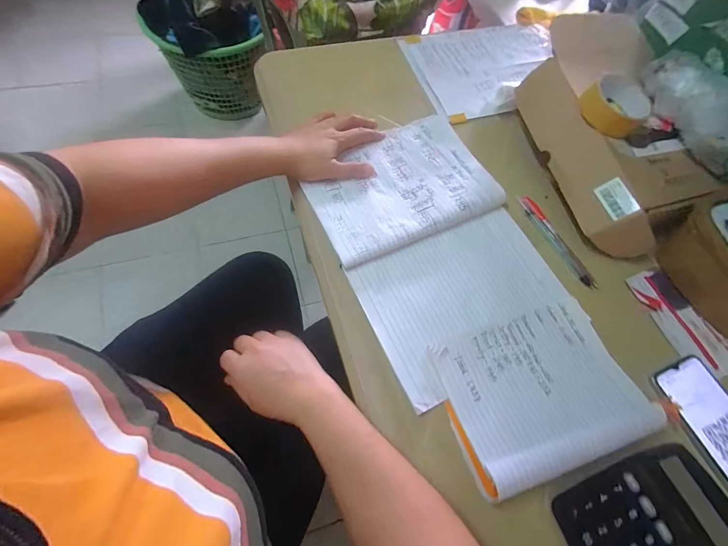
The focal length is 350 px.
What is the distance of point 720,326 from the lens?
1.404 ft

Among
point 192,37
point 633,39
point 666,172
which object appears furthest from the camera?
point 192,37

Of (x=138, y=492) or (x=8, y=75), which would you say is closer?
(x=138, y=492)

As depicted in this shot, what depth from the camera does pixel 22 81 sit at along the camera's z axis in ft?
4.545

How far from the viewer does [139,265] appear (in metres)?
1.126

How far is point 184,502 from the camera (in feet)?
0.748

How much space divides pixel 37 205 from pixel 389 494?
1.147ft

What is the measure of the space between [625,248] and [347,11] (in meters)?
0.626

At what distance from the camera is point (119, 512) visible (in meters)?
0.204

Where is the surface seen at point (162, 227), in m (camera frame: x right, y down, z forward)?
(-0.695, -0.156, 1.201)

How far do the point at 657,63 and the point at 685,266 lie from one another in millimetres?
290

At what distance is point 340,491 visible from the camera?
301mm

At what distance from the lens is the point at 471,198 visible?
472 millimetres

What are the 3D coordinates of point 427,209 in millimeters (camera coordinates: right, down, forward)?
(85, -84, 464)

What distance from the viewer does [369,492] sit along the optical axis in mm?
293

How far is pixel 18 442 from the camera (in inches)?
7.71

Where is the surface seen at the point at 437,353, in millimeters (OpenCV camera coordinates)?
(83, 91, 393)

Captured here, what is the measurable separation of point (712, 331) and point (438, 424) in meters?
0.372

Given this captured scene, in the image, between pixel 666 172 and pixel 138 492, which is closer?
pixel 138 492

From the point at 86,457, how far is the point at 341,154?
42.1 centimetres

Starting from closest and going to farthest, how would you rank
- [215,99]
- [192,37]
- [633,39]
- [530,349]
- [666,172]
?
1. [530,349]
2. [666,172]
3. [633,39]
4. [192,37]
5. [215,99]

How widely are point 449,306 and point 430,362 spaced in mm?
76

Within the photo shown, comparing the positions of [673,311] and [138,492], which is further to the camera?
[673,311]
